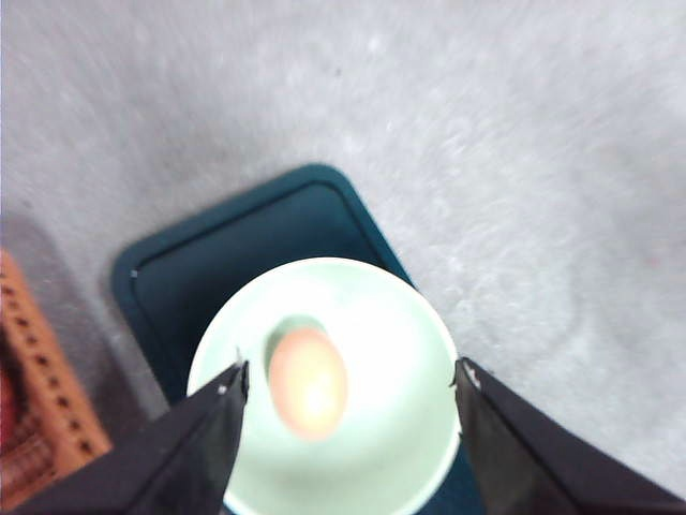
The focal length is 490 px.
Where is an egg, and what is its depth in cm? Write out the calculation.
Position in the image: (308, 380)
Endpoints: (308, 327), (308, 439)
Size in the image = 439 - 327 = 112 px
True size ≈ 6.1 cm
Depth = focal length × true size / size in the image = 490 × 6.1 / 112 = 26.7 cm
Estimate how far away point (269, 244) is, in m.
0.32
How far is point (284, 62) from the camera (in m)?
0.36
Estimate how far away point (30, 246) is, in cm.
29.6
